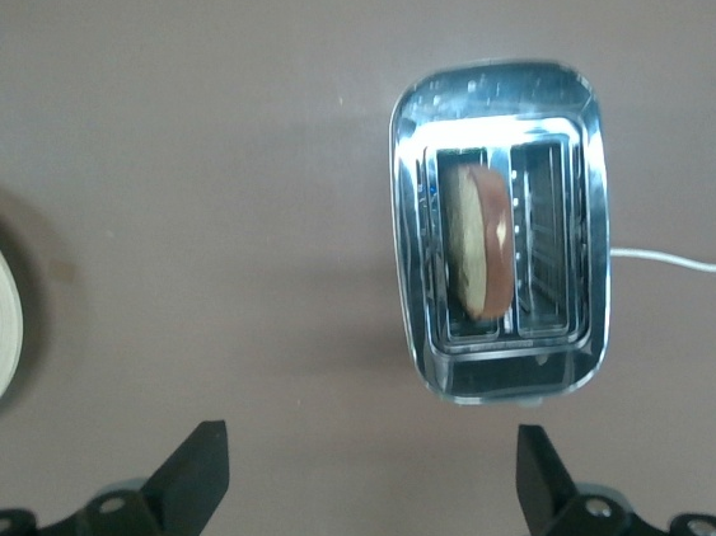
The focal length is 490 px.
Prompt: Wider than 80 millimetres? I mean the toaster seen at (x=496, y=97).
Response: Yep.

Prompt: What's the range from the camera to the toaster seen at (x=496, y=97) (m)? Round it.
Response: 0.34 metres.

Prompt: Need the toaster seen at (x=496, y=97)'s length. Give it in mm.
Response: 249 millimetres.

